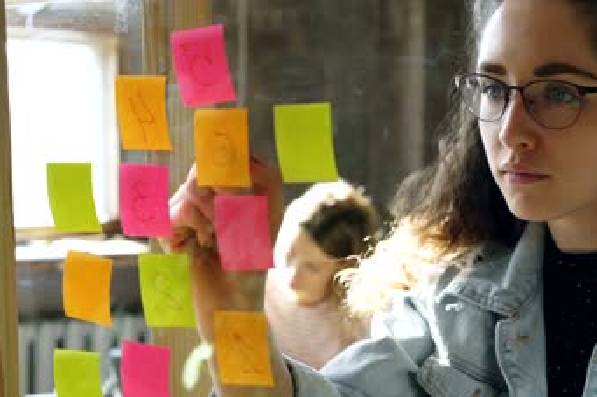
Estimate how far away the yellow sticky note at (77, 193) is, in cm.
186.7
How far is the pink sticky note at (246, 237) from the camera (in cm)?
174.7
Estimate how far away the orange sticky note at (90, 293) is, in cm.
187.6
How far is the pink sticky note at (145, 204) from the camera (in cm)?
181.4
